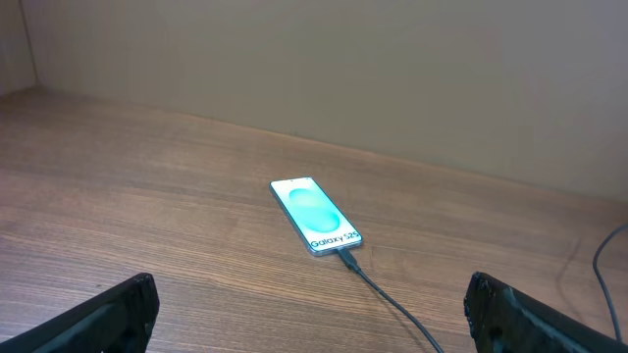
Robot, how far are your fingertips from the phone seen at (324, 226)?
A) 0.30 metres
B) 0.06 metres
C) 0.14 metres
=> A
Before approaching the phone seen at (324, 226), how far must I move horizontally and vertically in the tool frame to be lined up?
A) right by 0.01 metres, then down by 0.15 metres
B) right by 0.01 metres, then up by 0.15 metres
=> A
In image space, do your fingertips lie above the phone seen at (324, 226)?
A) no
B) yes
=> A
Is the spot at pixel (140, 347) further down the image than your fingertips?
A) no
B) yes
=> B
